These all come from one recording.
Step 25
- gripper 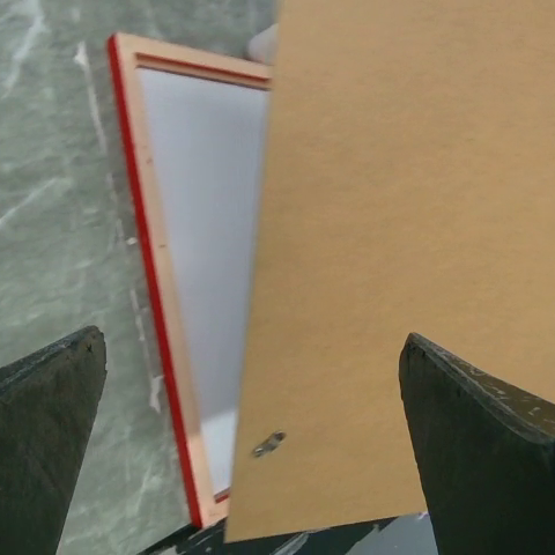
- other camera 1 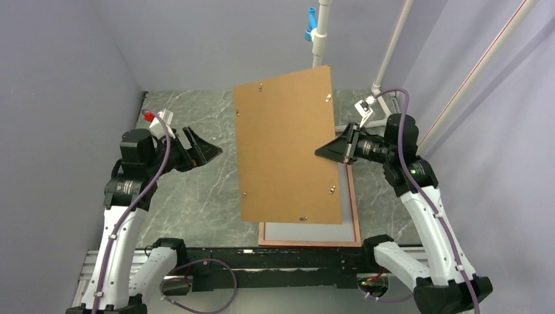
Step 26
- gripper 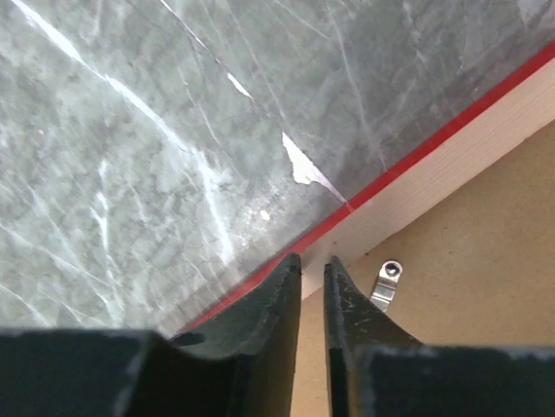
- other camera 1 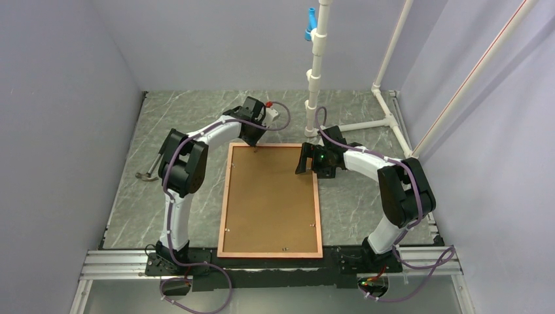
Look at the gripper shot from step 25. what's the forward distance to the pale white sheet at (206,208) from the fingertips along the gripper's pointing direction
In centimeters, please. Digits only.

28.7

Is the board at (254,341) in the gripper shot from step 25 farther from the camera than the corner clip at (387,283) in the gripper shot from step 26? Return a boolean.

true

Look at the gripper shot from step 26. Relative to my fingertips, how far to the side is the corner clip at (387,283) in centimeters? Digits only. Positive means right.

+2.8

